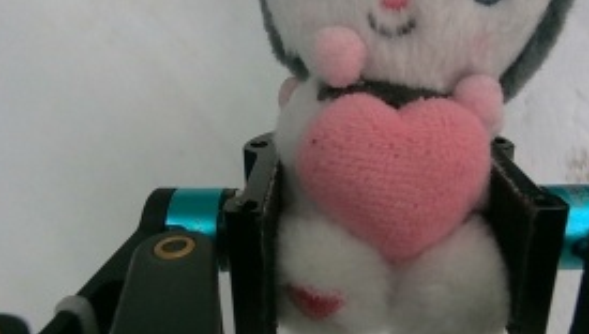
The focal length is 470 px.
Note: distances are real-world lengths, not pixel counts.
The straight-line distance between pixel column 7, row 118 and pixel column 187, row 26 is 82 millimeters.
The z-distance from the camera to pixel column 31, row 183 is 189 millimeters.
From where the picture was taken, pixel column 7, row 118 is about 197 millimeters away.
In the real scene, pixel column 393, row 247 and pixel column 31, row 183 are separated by 164 millimeters, point to point.
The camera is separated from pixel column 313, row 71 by 80 millimeters.
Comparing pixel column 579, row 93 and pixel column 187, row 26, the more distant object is pixel column 187, row 26.
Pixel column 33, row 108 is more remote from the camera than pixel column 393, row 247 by 121 millimeters.
